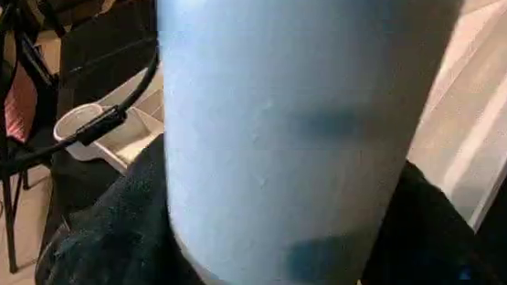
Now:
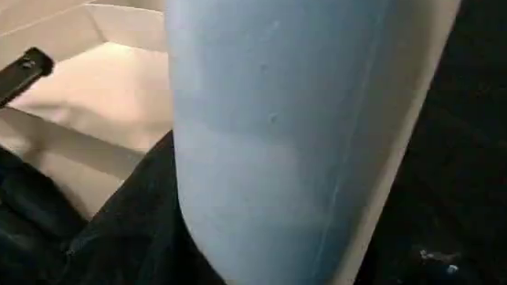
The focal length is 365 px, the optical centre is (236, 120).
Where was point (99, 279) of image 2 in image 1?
on the gripper
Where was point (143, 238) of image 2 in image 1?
on the gripper
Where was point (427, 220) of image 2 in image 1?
on the gripper
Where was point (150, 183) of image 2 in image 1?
on the gripper
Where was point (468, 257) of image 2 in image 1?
on the gripper
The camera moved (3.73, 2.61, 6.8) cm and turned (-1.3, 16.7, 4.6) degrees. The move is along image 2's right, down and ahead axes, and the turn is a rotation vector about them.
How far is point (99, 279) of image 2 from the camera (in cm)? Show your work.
Match in image 1: it moves with the camera, so can't triangulate
Depth ≈ 5.8 cm
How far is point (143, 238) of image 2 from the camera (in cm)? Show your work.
Match in image 1: it moves with the camera, so can't triangulate
Depth ≈ 6.5 cm
